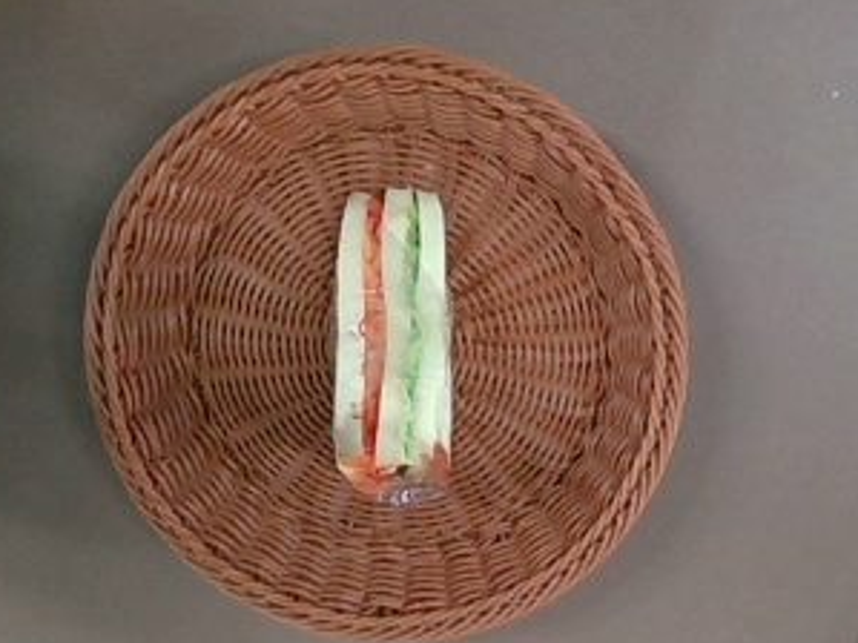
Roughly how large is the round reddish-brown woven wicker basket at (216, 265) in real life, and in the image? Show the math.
True size ~ 29.4 cm
Edge pixels: (84, 344), (687, 344)
Size in pixels = 687 - 84 = 603 px
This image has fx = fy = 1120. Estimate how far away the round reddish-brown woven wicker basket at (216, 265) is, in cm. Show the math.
Distance = focal length * true size / size in pixels = 1120 * 29.4 / 603 = 54.6 cm
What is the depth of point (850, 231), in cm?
57.8
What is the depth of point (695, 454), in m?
0.604
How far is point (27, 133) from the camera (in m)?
0.575
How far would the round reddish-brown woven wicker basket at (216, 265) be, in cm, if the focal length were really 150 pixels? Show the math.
Distance = focal length * true size / size in pixels = 150 * 29.4 / 603 = 7.3 cm
